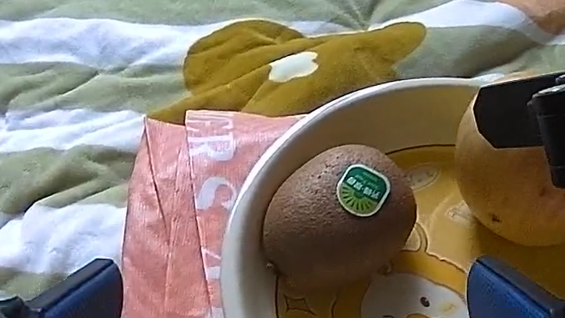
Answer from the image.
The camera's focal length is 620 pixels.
Prompt: If you're looking at the yellowish apple in the image and want to look at the brown kiwi next, which way do you shift your gaze, right or left?
Response: left

Prompt: To drag the yellowish apple toward the centre of the photo, which way should it be pulled, right or left?
Response: left

Prompt: To slide the orange printed paper bag at pixel 181,256 away from the centre of the photo, which side of it should I push, right or left?
Response: right

Prompt: Pushing the orange printed paper bag at pixel 181,256 from its right side in the image, would it travel toward the middle or the edge of the photo?
Response: the edge

